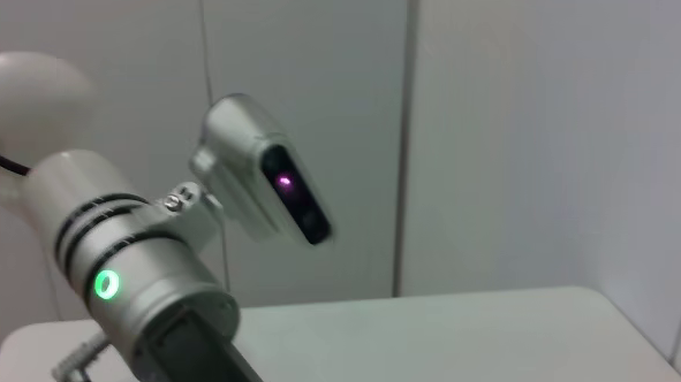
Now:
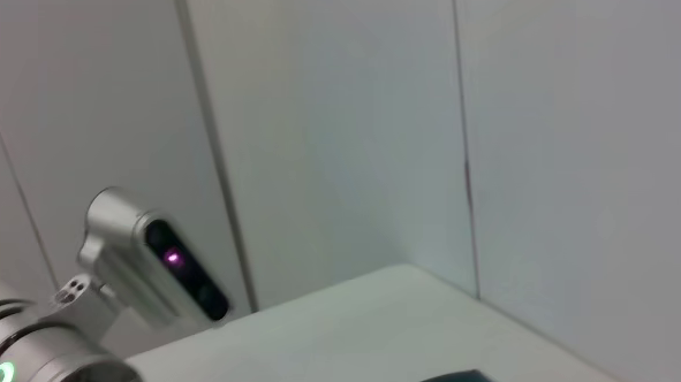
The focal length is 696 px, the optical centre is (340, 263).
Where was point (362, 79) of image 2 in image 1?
[612, 72]
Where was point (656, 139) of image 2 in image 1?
out of view
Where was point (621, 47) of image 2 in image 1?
out of view
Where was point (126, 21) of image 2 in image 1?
out of view
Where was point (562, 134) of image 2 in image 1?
out of view
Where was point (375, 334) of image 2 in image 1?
[538, 365]
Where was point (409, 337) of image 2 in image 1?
out of view
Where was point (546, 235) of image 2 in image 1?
out of view
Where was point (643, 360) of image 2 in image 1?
out of view
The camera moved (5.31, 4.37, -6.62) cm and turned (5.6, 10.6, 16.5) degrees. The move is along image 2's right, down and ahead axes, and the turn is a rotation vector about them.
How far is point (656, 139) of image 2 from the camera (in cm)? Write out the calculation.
In image 1: out of view, so can't triangulate
Depth ≈ 46.1 cm
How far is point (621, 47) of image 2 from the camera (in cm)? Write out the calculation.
In image 1: out of view, so can't triangulate
Depth ≈ 45.9 cm
